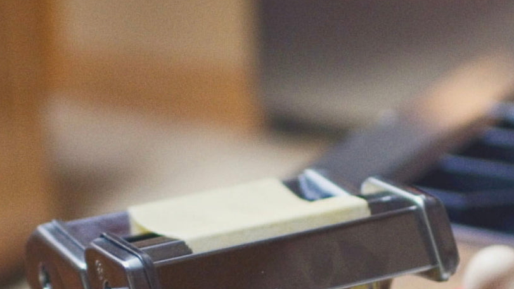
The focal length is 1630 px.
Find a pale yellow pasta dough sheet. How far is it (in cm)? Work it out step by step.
Pixel: (241, 215)
Endpoints: (132, 222), (367, 206)
Span in pixels = sqrt((367 - 132)**2 + (222 - 206)**2) = 236 px
True span ~ 11.0 cm
Depth = focal length * true span / span in pixels = 1630 * 11.0 / 236 = 76.0 cm
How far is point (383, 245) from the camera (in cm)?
75.0
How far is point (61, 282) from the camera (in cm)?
78.5
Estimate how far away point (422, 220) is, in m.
0.761
